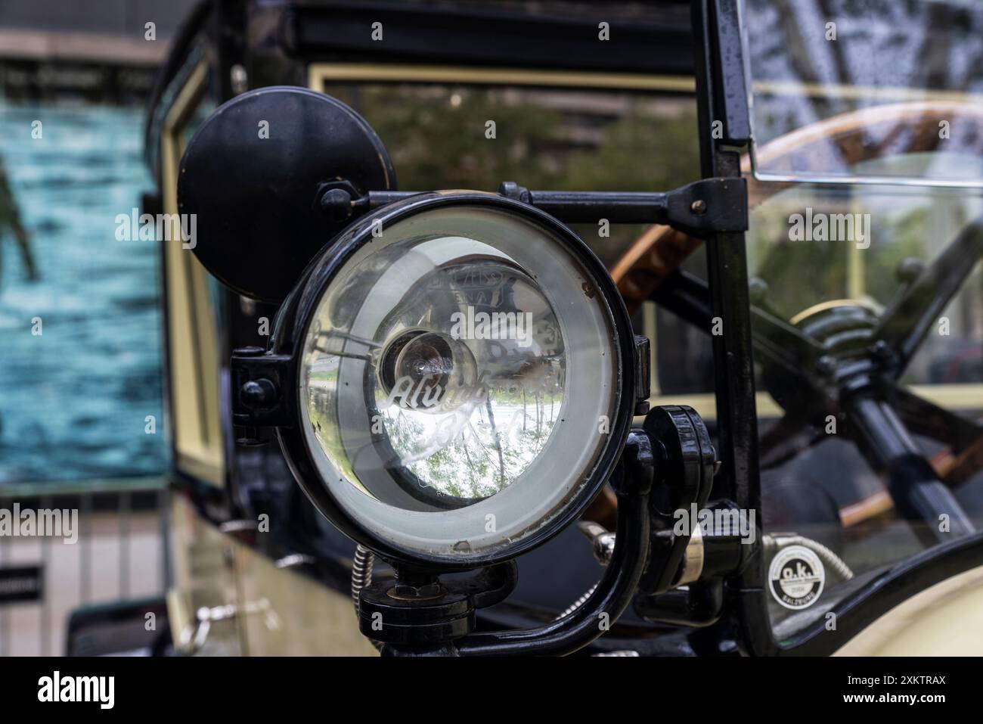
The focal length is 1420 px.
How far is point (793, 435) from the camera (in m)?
1.01
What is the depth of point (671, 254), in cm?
102.3
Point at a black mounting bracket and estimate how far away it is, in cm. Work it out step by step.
Pixel: (588, 205)
Edges: (317, 202), (747, 208)
Size in the image = sqrt((747 - 317)^2 + (208 - 202)^2) = 430 px
True size ≈ 24.8 cm
Depth = focal length * true size / size in the image = 1420 * 24.8 / 430 = 81.9 cm
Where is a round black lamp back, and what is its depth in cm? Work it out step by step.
Pixel: (274, 183)
Edges: (207, 268), (337, 100)
Size in the image = sqrt((337 - 207)^2 + (268 - 100)^2) = 212 px
True size ≈ 12.2 cm
Depth = focal length * true size / size in the image = 1420 * 12.2 / 212 = 81.7 cm
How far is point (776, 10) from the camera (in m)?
1.10
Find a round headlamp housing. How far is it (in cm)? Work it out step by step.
Pixel: (454, 377)
Edges: (428, 563), (487, 195)
Size in the image = sqrt((487 - 428)^2 + (563 - 195)^2) = 373 px
True size ≈ 19.5 cm
Depth = focal length * true size / size in the image = 1420 * 19.5 / 373 = 74.2 cm
